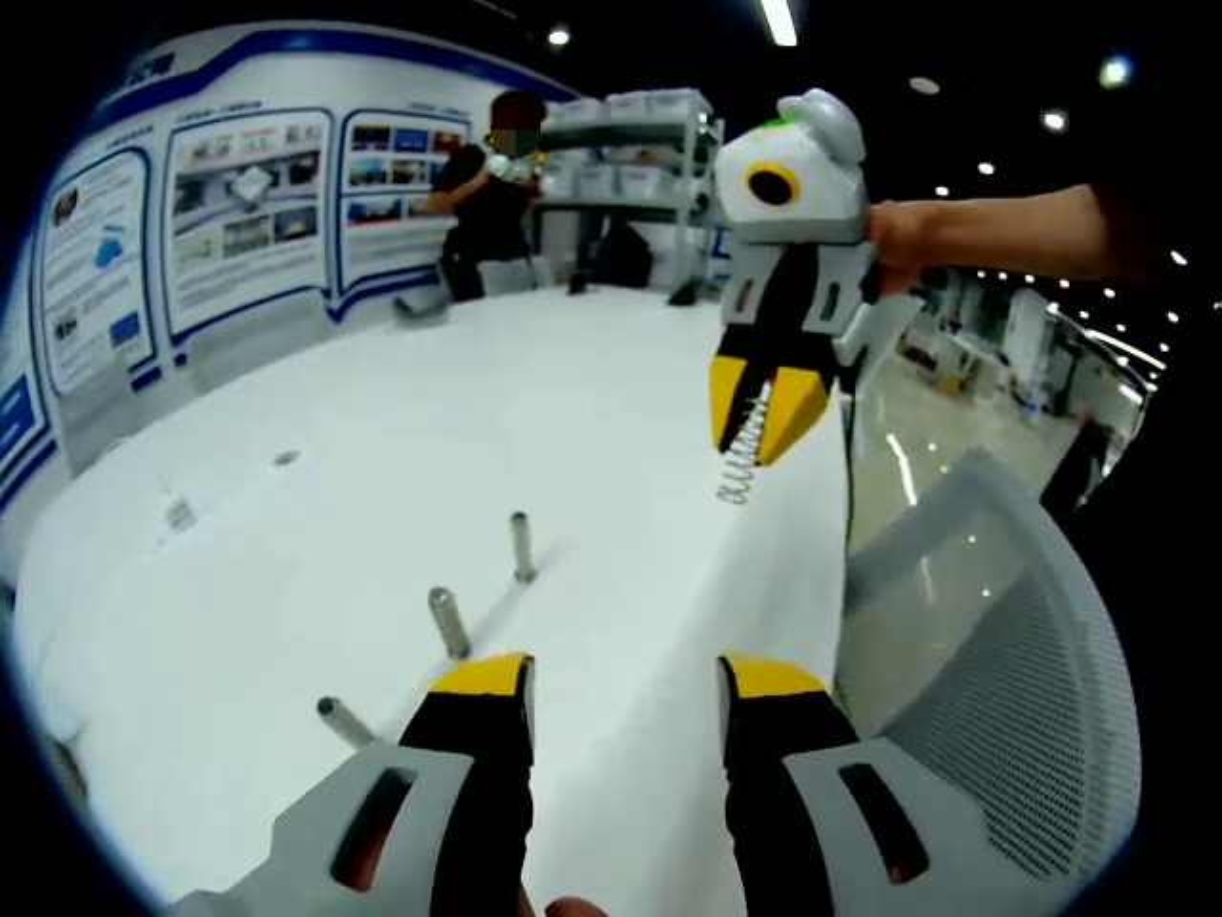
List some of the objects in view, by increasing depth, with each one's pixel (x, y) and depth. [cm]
- metal cylinder: [331, 711], 12.3 cm
- metal cylinder: [443, 608], 19.3 cm
- metal cylinder: [524, 570], 27.7 cm
- white storage box: [638, 184], 203.1 cm
- white storage box: [598, 182], 213.7 cm

